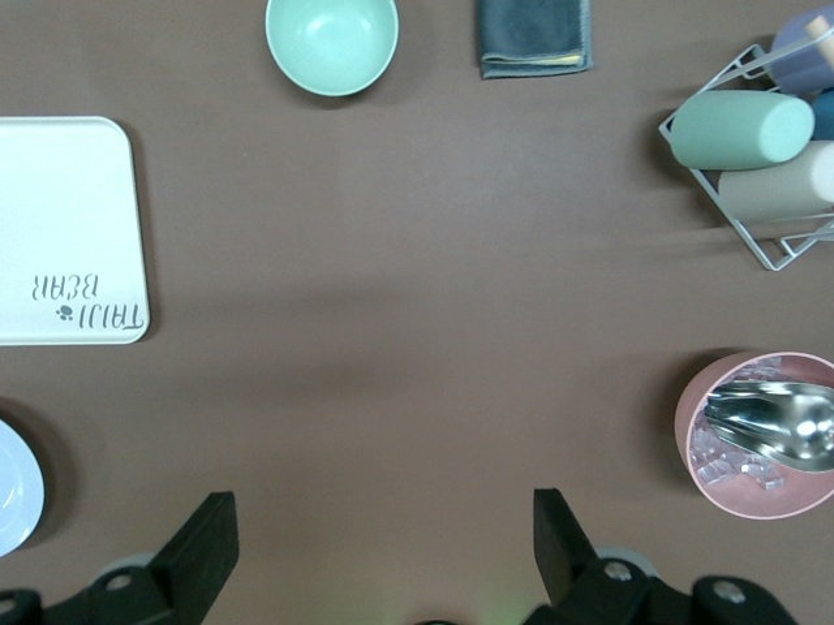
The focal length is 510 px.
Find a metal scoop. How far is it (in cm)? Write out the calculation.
Pixel: (777, 419)
Endpoints: (768, 457), (771, 381)
Span in the image = √((771 − 768)² + (457 − 381)²) = 76 px
Real span ≈ 8.8 cm
Depth = focal length × real span ÷ span in the image = 510 × 8.8 ÷ 76 = 59.1 cm
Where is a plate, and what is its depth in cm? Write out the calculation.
Pixel: (73, 289)
Endpoints: (74, 117), (74, 343)
Span in the image = 343 − 117 = 226 px
Real span ≈ 27.0 cm
Depth = focal length × real span ÷ span in the image = 510 × 27.0 ÷ 226 = 60.9 cm
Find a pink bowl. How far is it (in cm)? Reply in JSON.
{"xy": [803, 491], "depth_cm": 59.2}
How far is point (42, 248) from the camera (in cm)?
60.6
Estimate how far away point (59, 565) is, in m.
0.685
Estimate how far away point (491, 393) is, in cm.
63.9
